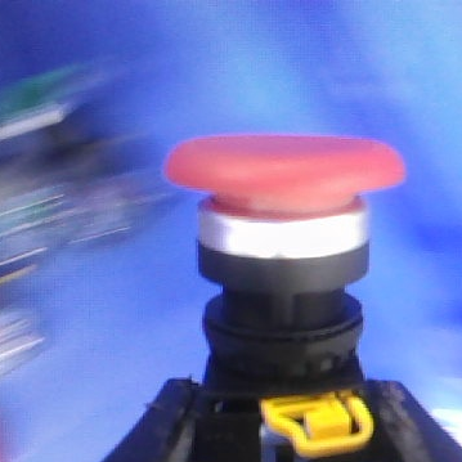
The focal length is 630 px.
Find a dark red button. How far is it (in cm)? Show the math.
Location: (283, 176)
Edge pixels: (167, 176), (403, 176)
Size in the image = 403 - 167 = 236 px
Physical size ≈ 3.8 cm
Distance from the camera = focal length * physical size / size in the image = 630 * 3.8 / 236 = 10.1 cm
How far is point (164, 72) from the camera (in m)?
0.223
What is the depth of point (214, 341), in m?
0.109
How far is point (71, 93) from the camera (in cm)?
29.4
